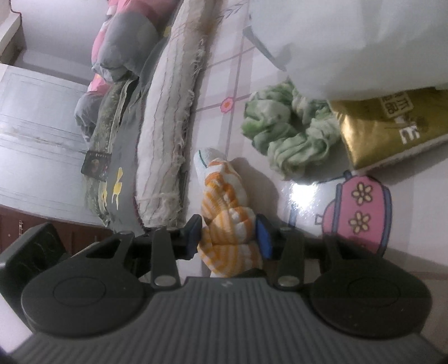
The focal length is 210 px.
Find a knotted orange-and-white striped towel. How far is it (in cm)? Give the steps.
Location: (227, 213)
Edges: (204, 220), (254, 213)
Size in pixels = sqrt((254 - 204)^2 + (220 - 213)^2) = 50 px
True size: about 3.2 cm
Distance = focal length * true size / size in pixels = 210 * 3.2 / 50 = 13.4 cm
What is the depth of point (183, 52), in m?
0.28
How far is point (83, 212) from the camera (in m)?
2.09
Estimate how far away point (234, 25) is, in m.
0.27
